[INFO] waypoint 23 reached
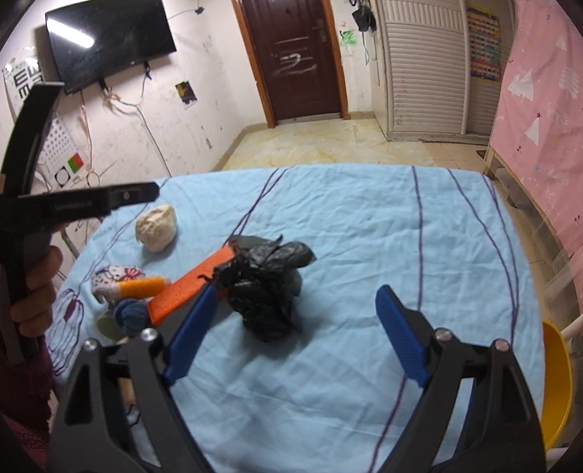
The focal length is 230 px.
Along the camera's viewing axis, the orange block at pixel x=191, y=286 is 15.8 centimeters out.
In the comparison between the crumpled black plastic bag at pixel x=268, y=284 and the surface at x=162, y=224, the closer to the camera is the crumpled black plastic bag at pixel x=268, y=284.
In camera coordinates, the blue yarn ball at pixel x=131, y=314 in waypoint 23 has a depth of 13.8 centimeters.
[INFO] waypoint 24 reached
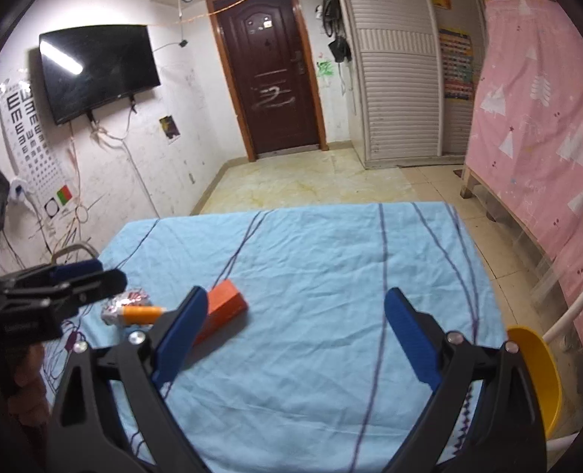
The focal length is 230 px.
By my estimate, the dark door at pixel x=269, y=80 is 198.4 centimeters from the camera.
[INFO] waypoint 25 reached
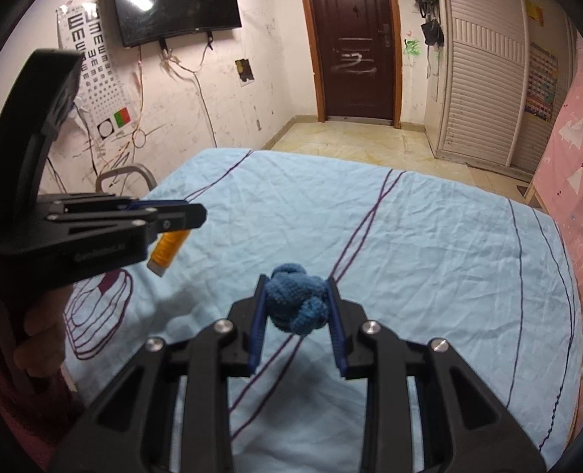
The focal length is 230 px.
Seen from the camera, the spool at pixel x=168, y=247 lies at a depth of 15.3 centimeters.
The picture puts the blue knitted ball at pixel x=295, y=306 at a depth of 9.9 centimeters.
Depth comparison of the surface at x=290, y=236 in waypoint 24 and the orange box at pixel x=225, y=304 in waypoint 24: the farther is the surface at x=290, y=236 in waypoint 24.
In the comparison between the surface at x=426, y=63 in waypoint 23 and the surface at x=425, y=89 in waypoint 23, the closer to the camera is the surface at x=426, y=63 in waypoint 23.
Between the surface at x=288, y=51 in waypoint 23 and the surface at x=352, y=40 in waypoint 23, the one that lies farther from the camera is the surface at x=288, y=51 in waypoint 23.
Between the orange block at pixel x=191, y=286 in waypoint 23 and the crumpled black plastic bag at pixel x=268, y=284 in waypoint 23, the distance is 6.6 centimeters.
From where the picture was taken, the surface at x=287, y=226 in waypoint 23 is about 21.2 centimeters away.
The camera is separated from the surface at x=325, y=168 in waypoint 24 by 205.2 centimeters.
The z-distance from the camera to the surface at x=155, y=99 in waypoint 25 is 82.2 centimeters.
